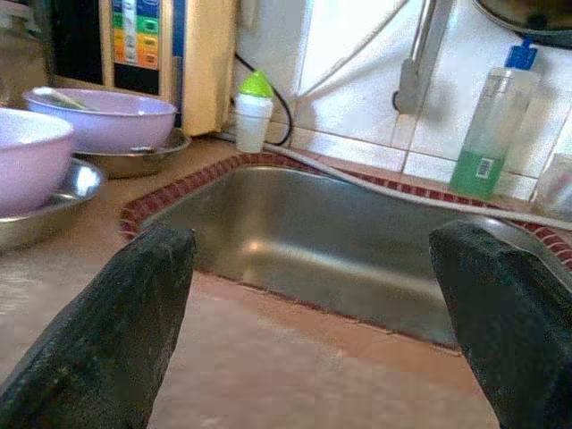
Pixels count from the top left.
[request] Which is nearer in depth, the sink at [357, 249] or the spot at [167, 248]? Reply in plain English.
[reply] The spot at [167, 248] is nearer.
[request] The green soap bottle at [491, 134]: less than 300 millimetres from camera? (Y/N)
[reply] N
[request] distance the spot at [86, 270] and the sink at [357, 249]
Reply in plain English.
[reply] I get 386 millimetres.
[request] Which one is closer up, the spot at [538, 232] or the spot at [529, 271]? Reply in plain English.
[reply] It's the spot at [529, 271].
